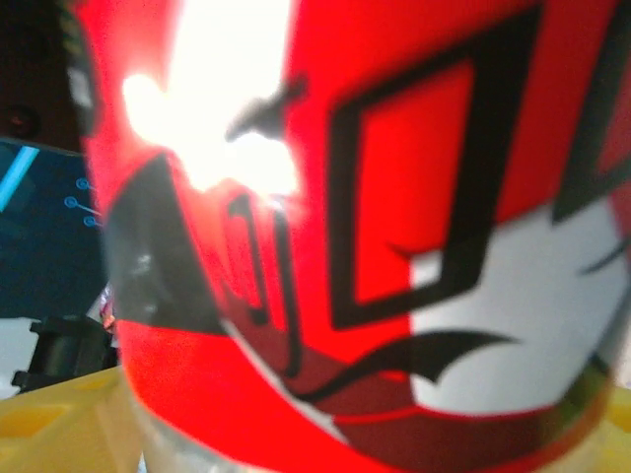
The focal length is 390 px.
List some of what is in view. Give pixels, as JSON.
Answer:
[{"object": "bottle", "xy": [375, 246]}]

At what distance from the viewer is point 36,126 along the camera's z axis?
0.077 m

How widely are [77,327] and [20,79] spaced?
46.4 cm

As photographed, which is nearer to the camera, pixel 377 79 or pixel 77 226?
pixel 377 79

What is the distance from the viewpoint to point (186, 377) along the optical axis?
6.1cm

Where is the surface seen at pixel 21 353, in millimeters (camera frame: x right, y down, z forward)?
(-281, 107, 363)

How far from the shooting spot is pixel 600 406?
0.227ft

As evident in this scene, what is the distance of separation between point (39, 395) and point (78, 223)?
658 mm

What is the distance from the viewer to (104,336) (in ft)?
1.656

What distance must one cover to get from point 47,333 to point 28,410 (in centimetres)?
44.7

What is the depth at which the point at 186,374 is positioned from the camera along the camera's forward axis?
6.1 cm

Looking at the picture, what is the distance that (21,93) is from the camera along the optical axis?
2.93 inches

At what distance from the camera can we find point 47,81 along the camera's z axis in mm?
77

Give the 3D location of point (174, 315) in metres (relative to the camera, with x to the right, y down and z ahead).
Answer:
(-0.022, 0.012, 0.060)

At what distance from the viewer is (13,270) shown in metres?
0.624

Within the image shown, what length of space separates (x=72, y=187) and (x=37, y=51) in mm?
625

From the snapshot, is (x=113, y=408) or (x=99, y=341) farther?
(x=99, y=341)

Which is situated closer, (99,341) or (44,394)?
(44,394)
